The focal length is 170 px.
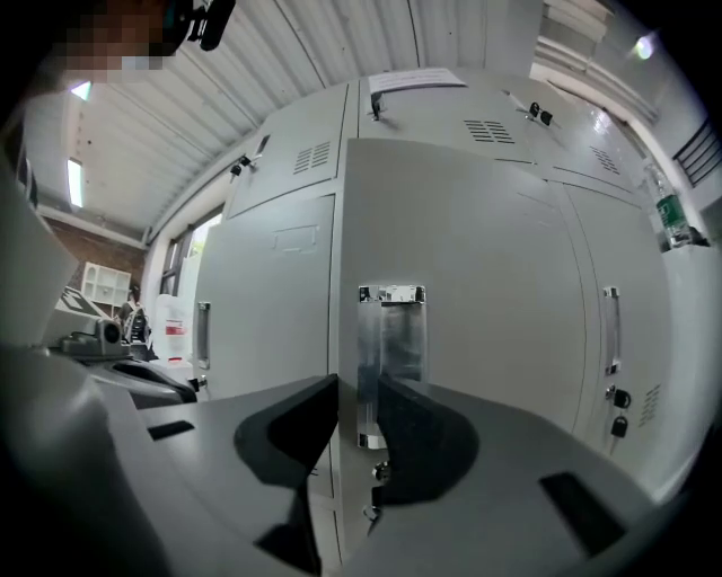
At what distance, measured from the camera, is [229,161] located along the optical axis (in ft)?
3.88

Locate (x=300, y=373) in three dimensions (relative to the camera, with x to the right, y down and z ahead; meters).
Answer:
(-0.067, 0.093, 0.175)

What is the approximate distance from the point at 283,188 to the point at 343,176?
109 mm

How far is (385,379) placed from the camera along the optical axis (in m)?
0.10

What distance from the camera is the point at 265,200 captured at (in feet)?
0.83

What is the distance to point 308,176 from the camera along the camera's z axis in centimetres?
23.2

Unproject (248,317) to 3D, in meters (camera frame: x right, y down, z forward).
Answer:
(-0.148, 0.035, 0.202)

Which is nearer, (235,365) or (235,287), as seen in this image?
(235,365)

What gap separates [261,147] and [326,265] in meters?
0.41

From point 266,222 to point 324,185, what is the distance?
0.10 metres

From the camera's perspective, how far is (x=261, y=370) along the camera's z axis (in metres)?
0.19

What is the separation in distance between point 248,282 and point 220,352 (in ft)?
0.37

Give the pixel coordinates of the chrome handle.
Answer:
(389,362)

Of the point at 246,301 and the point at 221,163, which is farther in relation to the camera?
the point at 221,163

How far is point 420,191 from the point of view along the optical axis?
0.13 metres

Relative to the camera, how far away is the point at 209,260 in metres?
0.24

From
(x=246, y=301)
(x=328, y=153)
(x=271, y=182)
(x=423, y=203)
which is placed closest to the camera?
(x=423, y=203)

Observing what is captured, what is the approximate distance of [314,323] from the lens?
182mm
